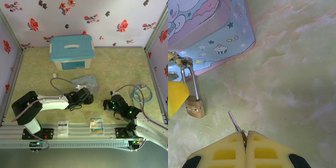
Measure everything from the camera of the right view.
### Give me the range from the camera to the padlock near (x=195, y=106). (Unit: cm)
The camera is 18.2 centimeters from the padlock near (x=195, y=106).

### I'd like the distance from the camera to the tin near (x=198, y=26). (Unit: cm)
Looks like 12.3 centimeters.

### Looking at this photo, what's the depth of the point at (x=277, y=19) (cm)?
The camera is 17.3 centimeters from the point at (x=277, y=19).

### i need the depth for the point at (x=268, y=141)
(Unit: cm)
Its depth is about 7.7 centimeters.

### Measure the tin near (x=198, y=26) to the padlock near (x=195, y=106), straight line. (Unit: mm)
About 105 millimeters apart.

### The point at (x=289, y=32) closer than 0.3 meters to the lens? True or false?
true

